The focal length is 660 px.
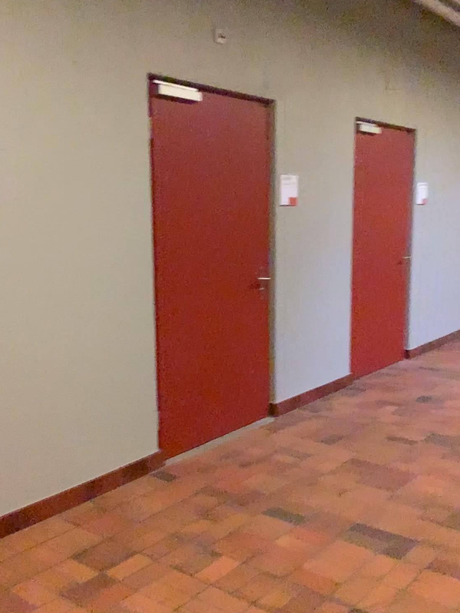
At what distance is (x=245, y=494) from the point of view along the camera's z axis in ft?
11.2

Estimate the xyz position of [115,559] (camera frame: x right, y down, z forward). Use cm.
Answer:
(-48, 106, 277)

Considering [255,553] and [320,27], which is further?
[320,27]

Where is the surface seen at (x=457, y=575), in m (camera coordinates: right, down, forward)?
(0.90, 1.06, 2.61)

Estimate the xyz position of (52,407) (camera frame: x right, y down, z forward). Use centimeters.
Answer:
(-86, 49, 321)

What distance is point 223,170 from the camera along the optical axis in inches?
164

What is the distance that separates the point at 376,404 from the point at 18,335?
2899mm

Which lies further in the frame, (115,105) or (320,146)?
(320,146)

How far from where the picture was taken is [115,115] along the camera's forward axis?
338 cm

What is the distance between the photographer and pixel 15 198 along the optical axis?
2.95 metres

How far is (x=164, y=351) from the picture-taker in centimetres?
385

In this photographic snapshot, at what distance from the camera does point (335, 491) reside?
3429 millimetres

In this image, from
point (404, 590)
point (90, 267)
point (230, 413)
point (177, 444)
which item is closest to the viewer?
point (404, 590)

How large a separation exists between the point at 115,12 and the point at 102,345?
1.69 meters

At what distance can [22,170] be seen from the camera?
2.96m

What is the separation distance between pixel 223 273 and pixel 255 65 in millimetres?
1364

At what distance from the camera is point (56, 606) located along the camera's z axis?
2439 mm

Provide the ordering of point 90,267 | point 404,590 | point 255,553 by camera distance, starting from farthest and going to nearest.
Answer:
point 90,267
point 255,553
point 404,590

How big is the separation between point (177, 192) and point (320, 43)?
1880 millimetres

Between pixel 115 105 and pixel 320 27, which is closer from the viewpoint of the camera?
pixel 115 105

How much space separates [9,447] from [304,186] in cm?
285

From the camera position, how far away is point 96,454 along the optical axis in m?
3.46

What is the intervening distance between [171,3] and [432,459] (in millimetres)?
2967
